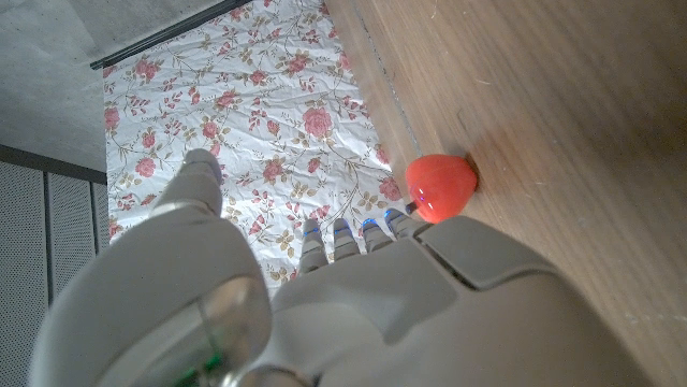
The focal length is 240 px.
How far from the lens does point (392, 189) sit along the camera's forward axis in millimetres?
595

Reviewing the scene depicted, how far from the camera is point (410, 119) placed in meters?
0.328

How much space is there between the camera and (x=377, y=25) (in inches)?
12.85

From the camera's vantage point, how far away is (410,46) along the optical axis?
0.250m

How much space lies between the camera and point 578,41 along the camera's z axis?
0.318ft

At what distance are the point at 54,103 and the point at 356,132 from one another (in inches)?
50.83

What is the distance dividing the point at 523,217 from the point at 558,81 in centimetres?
8.9

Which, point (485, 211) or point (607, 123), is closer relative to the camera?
point (607, 123)

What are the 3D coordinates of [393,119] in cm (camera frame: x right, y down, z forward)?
(9.5, -12.5, 41.4)

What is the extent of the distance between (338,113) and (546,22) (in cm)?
57.8

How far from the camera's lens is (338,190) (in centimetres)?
60.7

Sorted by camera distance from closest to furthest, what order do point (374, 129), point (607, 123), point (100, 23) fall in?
point (607, 123), point (374, 129), point (100, 23)

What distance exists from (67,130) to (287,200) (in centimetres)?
126.8

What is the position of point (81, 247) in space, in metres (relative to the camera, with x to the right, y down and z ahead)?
(-1.295, 0.225, 1.212)

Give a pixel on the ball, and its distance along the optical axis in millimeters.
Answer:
(440, 185), 198 millimeters

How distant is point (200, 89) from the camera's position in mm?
764

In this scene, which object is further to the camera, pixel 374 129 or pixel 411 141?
pixel 374 129

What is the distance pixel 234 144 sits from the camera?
0.694 meters
